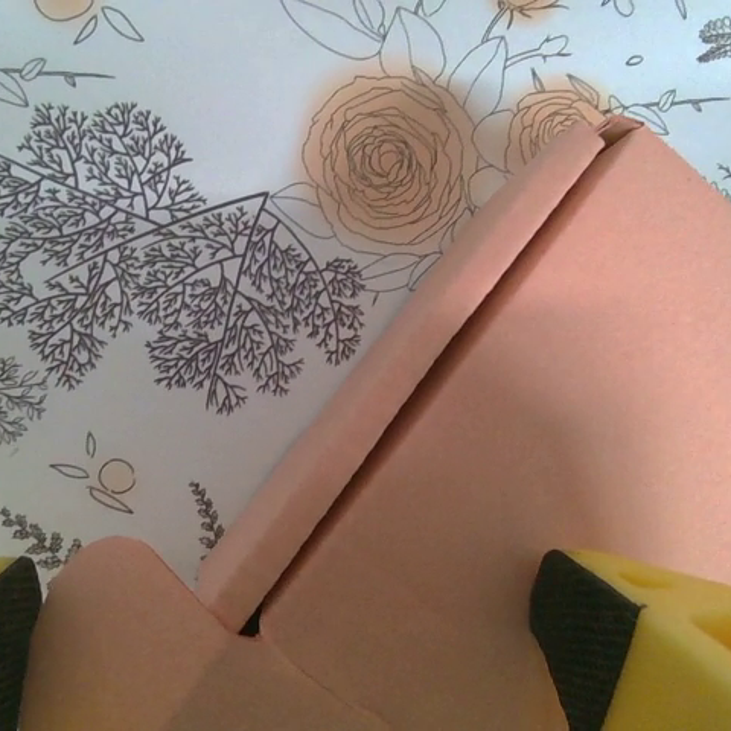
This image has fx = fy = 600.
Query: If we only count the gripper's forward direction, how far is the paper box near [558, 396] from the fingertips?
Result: Approx. 1.4 cm.
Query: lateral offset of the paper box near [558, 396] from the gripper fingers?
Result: 4.3 cm to the right.
